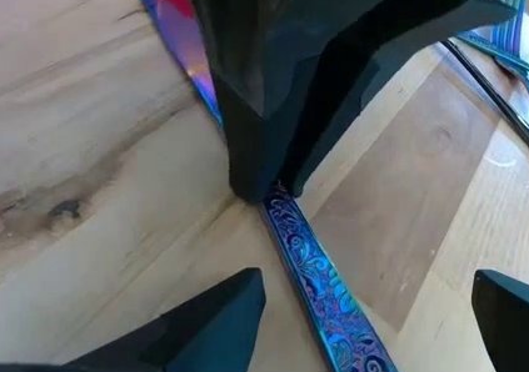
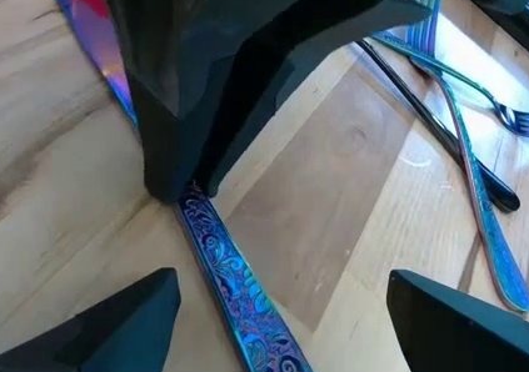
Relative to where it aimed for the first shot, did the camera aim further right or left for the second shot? right
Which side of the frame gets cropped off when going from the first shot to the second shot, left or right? left
